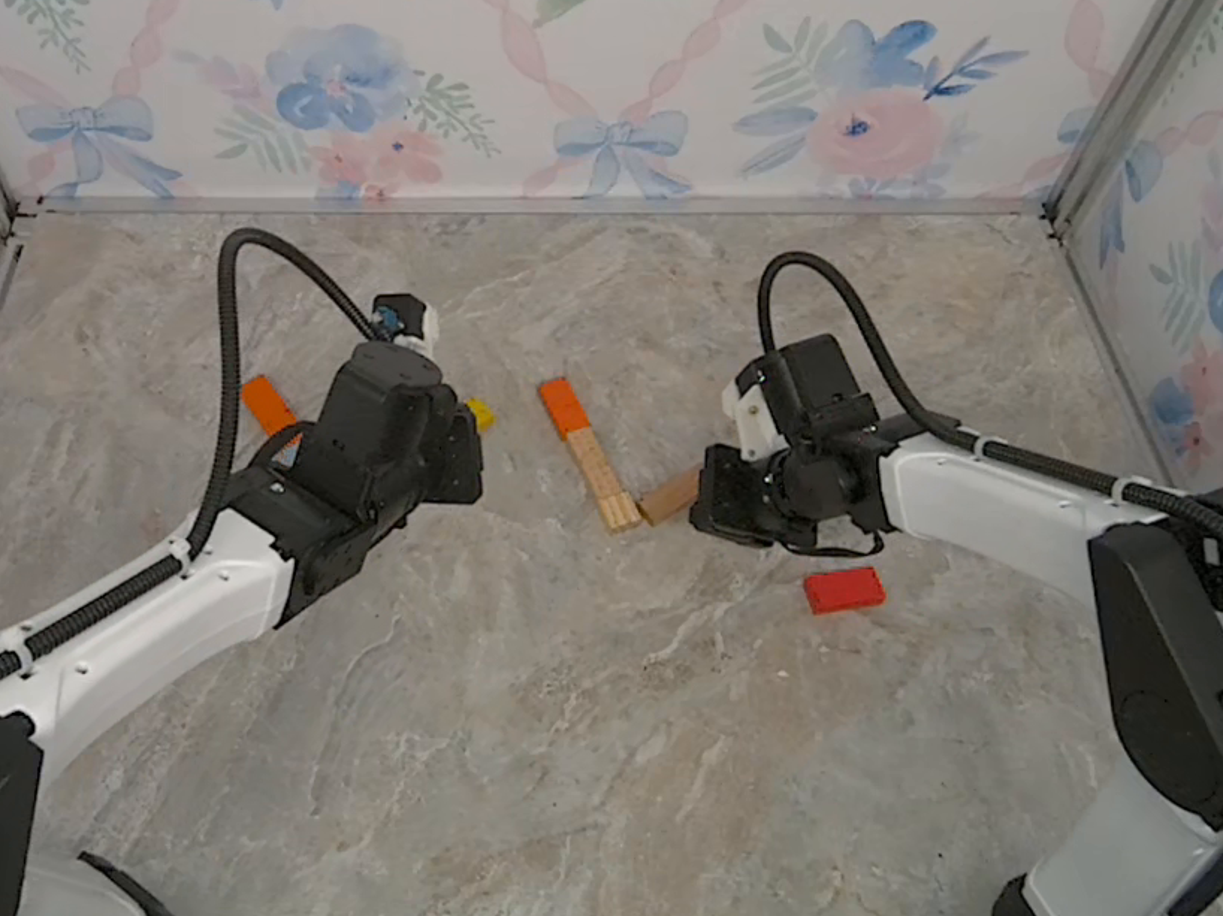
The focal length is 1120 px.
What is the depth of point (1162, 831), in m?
0.54
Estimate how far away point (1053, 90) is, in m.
1.16
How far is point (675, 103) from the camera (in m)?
1.17
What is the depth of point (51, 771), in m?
0.46
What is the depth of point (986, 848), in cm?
82.4
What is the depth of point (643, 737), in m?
0.87
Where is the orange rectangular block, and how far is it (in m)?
(568, 413), 1.059 m
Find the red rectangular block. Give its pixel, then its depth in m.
(846, 589), 0.949 m
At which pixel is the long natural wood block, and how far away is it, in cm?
(607, 487), 100.3 cm
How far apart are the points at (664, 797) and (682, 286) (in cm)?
51.6
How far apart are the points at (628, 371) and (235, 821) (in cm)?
53.7
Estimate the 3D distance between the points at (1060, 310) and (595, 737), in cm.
66.8
